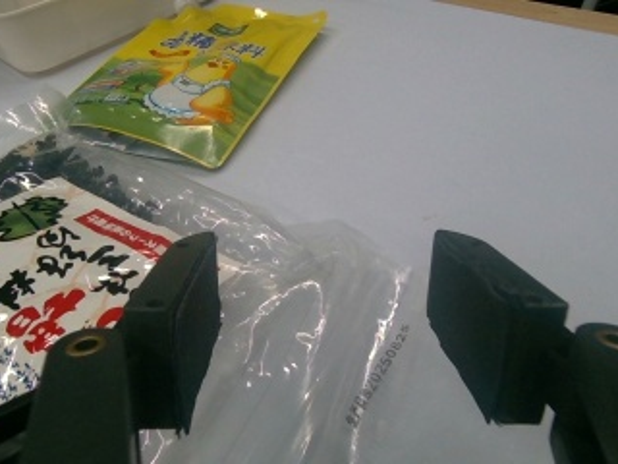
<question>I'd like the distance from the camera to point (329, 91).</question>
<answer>11.7 in</answer>
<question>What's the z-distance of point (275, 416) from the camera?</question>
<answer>5.9 in</answer>
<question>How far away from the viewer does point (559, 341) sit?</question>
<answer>2.8 in</answer>
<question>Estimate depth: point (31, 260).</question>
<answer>6.5 in</answer>
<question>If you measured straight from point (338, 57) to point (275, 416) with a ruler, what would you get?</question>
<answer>10.7 in</answer>
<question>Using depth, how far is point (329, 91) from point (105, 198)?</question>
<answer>6.6 in</answer>
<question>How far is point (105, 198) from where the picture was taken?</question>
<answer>8.0 in</answer>
